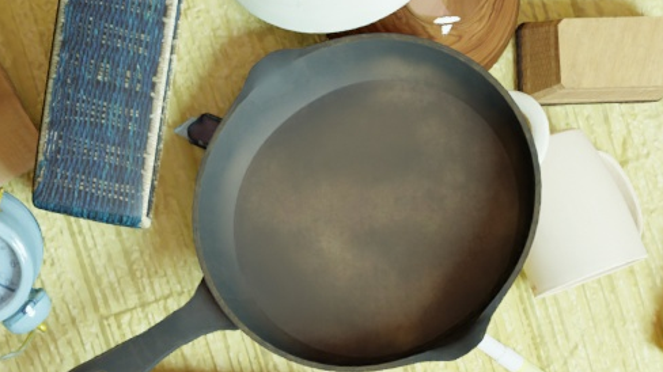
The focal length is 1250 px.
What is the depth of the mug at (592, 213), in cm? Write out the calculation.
Endpoints: (575, 129), (575, 286)
Actual size: about 11.2 cm
Apparent size = 286 - 129 = 157 px
Depth = focal length * actual size / apparent size = 1250 * 11.2 / 157 = 89.2 cm
